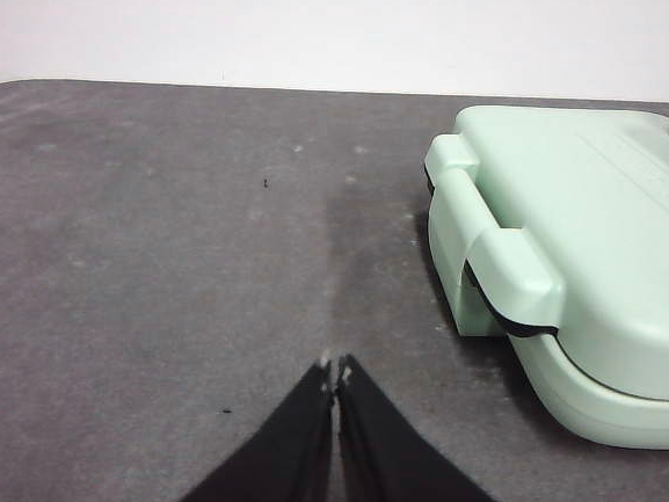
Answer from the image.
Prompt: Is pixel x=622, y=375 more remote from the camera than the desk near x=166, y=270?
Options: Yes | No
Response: No

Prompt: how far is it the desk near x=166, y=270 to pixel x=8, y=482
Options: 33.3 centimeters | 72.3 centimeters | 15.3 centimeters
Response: 15.3 centimeters

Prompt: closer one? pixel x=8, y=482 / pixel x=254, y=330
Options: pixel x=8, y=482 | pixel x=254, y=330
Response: pixel x=8, y=482

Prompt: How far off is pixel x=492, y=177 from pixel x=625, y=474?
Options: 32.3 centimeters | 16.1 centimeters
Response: 16.1 centimeters

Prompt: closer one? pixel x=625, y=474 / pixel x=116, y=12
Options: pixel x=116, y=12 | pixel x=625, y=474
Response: pixel x=625, y=474

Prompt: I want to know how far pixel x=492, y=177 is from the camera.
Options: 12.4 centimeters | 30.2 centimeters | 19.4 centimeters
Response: 30.2 centimeters

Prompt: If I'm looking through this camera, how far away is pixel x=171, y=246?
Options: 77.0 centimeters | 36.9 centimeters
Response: 36.9 centimeters

